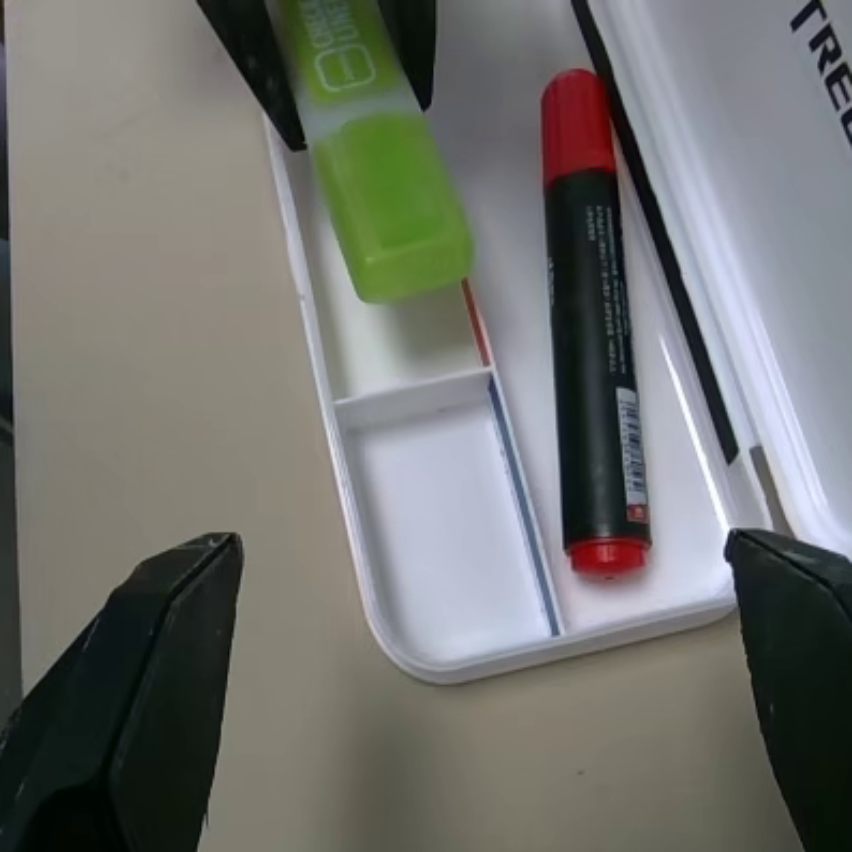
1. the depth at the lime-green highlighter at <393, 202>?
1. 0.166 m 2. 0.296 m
1
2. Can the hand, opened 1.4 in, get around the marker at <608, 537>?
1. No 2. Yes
2
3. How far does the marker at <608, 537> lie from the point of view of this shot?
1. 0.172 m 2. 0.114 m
1
